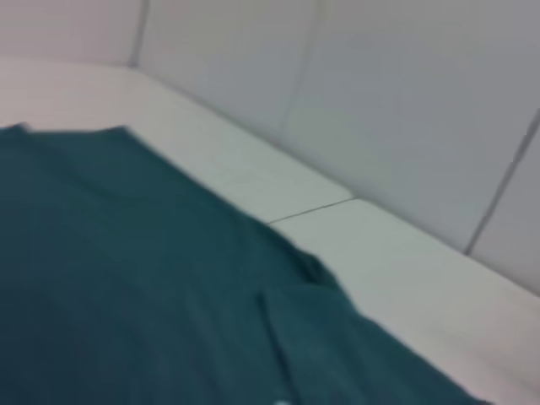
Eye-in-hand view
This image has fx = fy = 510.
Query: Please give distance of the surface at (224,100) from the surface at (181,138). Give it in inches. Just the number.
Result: 8.9
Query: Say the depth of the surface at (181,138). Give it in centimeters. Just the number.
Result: 83.9
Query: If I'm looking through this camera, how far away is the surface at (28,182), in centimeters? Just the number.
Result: 54.1
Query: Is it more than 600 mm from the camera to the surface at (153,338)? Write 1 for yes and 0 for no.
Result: 0
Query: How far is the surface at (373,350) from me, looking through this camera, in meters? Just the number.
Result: 0.474
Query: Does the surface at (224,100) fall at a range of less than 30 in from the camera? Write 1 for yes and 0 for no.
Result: 0
